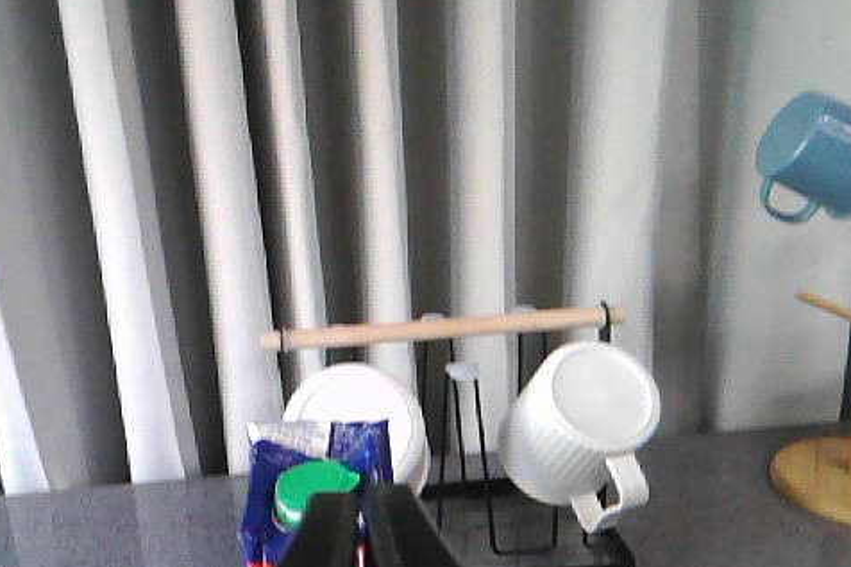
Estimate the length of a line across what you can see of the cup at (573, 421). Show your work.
Real size ~ 7.9 cm
Opposite edges: (523, 390), (637, 461)
Size in pixels = sqrt((637 - 523)**2 + (461 - 390)**2) = 134 px
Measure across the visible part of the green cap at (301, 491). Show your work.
Real size ~ 3.3 cm
Opposite edges: (273, 510), (342, 464)
Size in pixels = sqrt((342 - 273)**2 + (510 - 464)**2) = 83 px
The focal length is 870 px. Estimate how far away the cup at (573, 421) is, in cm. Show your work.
Depth = focal length * real size / size in pixels = 870 * 7.9 / 134 = 51.3 cm
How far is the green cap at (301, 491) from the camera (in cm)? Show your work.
Depth = focal length * real size / size in pixels = 870 * 3.3 / 83 = 34.6 cm
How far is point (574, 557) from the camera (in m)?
0.61
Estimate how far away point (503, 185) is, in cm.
70.0
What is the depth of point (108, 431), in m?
0.77
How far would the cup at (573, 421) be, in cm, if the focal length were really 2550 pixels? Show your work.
Depth = focal length * real size / size in pixels = 2550 * 7.9 / 134 = 150.3 cm
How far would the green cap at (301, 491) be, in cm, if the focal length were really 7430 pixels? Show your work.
Depth = focal length * real size / size in pixels = 7430 * 3.3 / 83 = 295.4 cm
